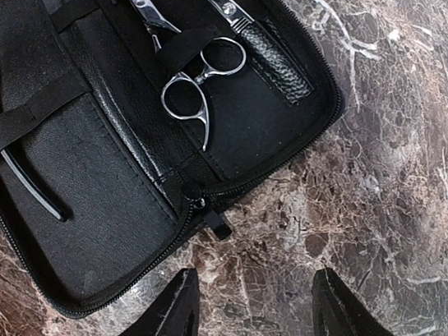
> Tapping the black elastic strap located at (20, 120) on its left edge sends it which way, away from the centre or toward the centre of the image?
toward the centre
> Which way, left or right, would I slide the gripper in a photo edit to move it away from the black elastic strap located at (20, 120)?
right
> Suppose the right side of the image were blacked out. Would the part of the black fabric case located at (108, 155) be hidden?
no
